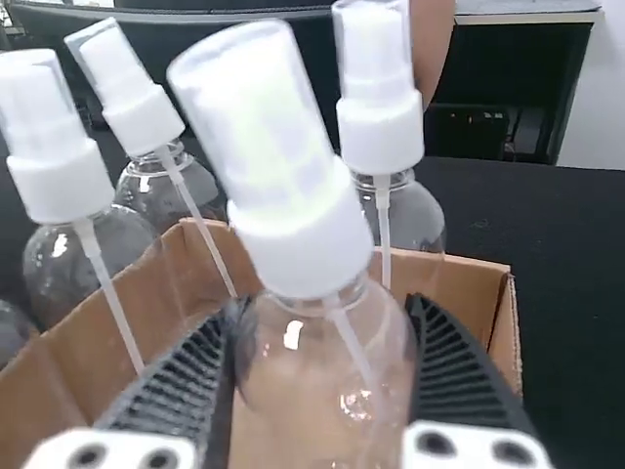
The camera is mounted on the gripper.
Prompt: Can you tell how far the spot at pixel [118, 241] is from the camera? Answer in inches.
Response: 5.0 inches

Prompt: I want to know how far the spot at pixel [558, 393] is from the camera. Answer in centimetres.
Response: 18.5 centimetres

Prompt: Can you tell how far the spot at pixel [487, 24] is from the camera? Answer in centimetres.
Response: 158.8 centimetres

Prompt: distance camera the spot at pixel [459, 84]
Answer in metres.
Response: 1.753 metres

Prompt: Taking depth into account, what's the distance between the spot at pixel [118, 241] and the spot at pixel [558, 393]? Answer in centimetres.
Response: 18.1 centimetres

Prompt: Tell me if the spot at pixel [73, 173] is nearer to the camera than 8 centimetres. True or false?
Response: False

